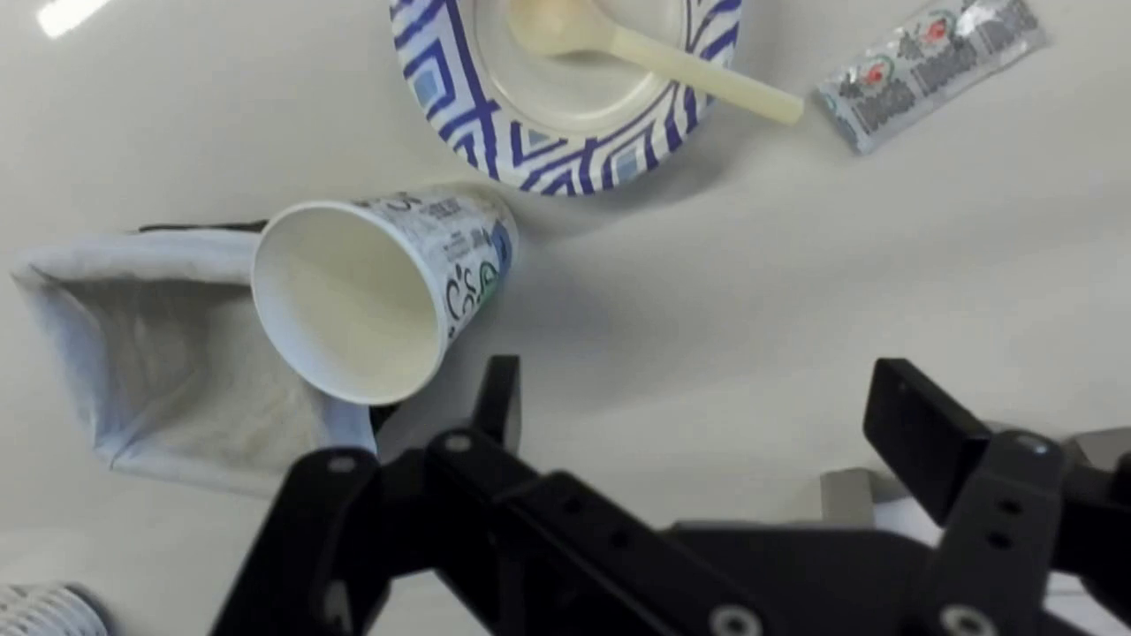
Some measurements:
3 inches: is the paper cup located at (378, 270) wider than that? yep
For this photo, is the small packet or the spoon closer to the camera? the small packet
